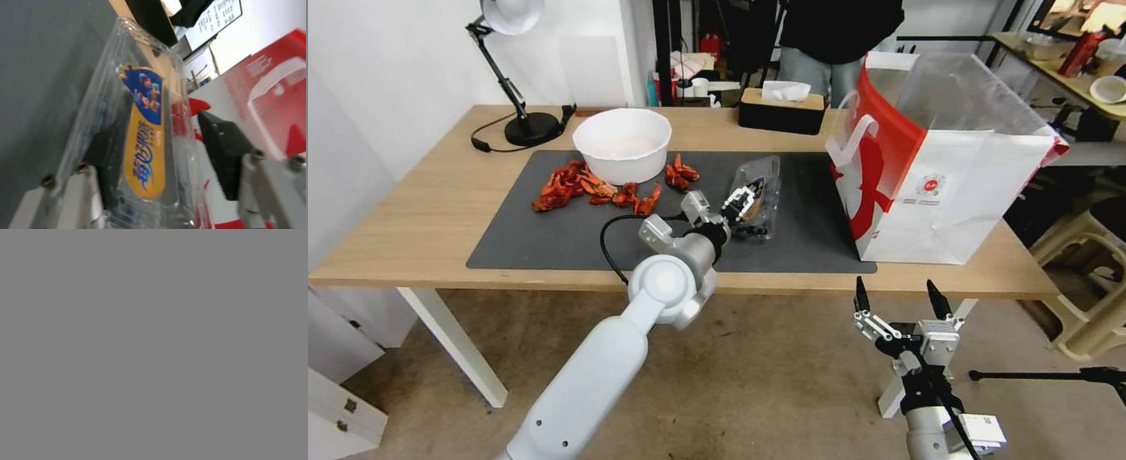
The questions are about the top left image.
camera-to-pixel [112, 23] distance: 29.9cm
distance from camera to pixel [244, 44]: 300.4cm
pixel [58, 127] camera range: 13.0cm
